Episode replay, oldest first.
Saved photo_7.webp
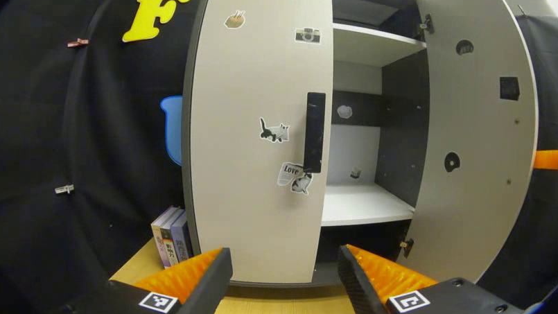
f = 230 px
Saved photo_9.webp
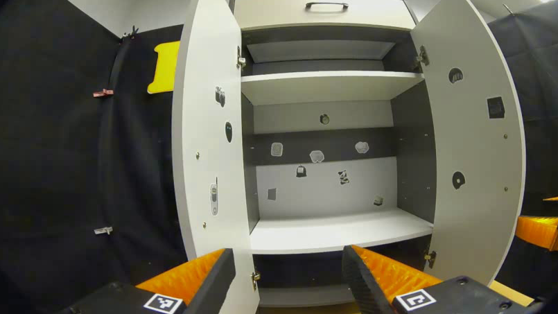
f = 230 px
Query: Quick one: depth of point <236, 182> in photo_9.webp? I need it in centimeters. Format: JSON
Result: {"estimate_cm": 40.7}
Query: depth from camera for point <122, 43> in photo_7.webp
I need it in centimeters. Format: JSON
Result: {"estimate_cm": 65.7}
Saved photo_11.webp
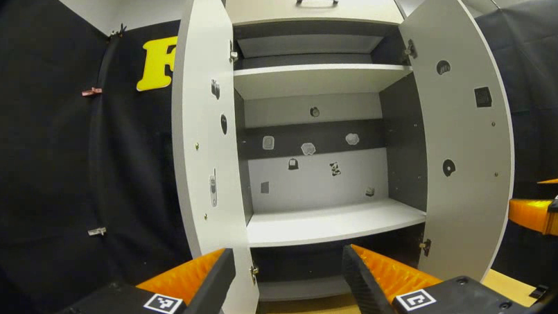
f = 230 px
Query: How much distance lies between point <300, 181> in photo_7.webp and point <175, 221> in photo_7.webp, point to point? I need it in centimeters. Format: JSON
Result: {"estimate_cm": 40.8}
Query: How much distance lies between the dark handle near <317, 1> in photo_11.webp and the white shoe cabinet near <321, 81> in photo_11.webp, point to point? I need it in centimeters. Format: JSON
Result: {"estimate_cm": 25.7}
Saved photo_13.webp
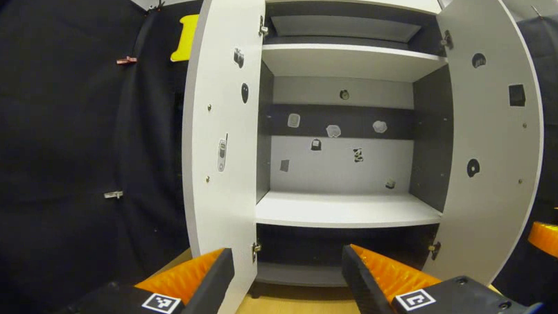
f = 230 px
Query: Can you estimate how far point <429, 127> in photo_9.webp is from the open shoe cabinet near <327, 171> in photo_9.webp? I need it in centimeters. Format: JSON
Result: {"estimate_cm": 36.0}
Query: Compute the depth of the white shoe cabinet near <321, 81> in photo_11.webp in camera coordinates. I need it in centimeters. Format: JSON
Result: {"estimate_cm": 55.4}
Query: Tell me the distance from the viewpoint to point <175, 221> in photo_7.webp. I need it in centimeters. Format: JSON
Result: {"estimate_cm": 56.6}
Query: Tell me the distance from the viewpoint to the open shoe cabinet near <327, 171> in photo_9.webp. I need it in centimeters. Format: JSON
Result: {"estimate_cm": 70.8}
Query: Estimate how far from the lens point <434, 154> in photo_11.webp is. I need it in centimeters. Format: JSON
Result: {"estimate_cm": 41.5}
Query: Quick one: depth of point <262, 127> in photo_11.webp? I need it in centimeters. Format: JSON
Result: {"estimate_cm": 71.7}
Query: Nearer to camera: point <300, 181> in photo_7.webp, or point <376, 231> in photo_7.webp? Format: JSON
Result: {"estimate": "point <300, 181> in photo_7.webp"}
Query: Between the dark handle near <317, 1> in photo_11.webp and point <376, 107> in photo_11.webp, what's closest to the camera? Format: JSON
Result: {"estimate": "dark handle near <317, 1> in photo_11.webp"}
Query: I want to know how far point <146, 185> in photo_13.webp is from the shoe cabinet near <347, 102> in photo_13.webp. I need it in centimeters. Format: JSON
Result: {"estimate_cm": 91.7}
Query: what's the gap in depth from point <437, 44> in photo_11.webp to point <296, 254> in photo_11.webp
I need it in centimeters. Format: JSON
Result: {"estimate_cm": 41.9}
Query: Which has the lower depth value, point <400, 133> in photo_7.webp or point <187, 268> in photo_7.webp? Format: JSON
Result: {"estimate": "point <187, 268> in photo_7.webp"}
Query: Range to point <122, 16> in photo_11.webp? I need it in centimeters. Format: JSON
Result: {"estimate_cm": 78.8}
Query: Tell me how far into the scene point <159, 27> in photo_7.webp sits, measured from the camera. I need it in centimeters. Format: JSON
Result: {"estimate_cm": 67.6}
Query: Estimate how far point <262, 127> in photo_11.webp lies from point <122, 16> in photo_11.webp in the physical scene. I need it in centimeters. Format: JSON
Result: {"estimate_cm": 118.3}
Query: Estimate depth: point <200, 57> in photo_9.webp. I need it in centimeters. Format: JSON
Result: {"estimate_cm": 25.4}
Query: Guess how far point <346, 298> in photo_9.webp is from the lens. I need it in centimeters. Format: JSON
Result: {"estimate_cm": 49.4}
